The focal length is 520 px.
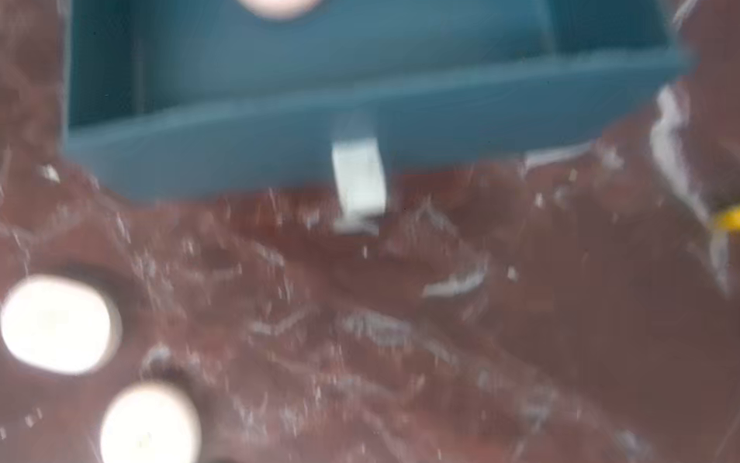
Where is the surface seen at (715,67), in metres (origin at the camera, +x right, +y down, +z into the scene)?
(0.182, -0.084, 0.327)

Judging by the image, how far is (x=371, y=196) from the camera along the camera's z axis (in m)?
0.18

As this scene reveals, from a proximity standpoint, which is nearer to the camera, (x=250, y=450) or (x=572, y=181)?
(x=250, y=450)

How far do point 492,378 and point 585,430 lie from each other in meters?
0.05

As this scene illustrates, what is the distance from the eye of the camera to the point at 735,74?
326 millimetres

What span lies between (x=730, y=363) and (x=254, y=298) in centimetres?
23.1

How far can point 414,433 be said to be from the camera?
0.27m

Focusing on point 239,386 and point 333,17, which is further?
point 239,386

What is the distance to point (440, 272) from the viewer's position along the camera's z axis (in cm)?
28.8

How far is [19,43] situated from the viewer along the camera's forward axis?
0.30 m

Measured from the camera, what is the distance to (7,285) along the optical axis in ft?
0.87

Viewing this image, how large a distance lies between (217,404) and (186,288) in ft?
0.20

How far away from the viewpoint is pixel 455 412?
27.2 cm

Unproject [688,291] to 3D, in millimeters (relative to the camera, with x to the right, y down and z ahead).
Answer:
(152, 27, 296)

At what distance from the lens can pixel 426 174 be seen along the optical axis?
30.0 cm

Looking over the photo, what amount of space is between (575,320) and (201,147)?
209 mm

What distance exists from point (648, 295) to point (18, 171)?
1.154 feet

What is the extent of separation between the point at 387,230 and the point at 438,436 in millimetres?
99

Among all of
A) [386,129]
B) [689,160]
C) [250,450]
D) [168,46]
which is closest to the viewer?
[386,129]

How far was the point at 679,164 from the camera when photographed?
312 mm

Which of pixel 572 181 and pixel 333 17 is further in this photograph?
pixel 572 181

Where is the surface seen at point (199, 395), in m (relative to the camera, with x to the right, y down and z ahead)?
(-0.090, 0.080, 0.261)

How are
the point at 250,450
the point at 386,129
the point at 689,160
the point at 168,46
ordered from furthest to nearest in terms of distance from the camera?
the point at 689,160 > the point at 250,450 > the point at 168,46 > the point at 386,129
